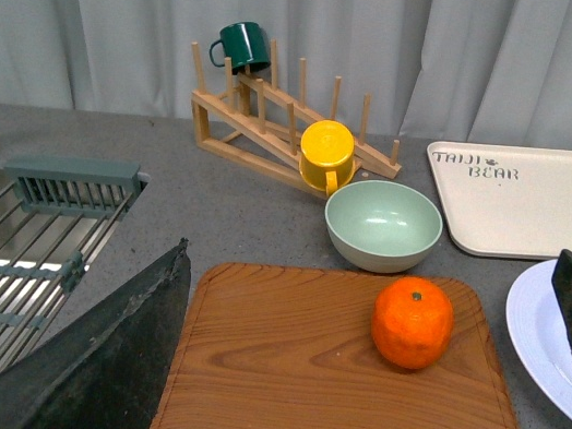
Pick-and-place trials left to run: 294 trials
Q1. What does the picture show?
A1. A dark tabletop holds a brown wooden board with a round orange object, a pale green bowl, a wooden rack with two mugs, a cream board, a plate and a grey slatted rack.

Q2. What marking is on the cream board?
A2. The words "TAIJI BEAR"

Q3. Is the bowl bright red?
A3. No, the bowl is pale green.

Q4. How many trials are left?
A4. There are 294 trials left to run.

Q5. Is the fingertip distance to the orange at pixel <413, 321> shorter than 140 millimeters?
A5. No

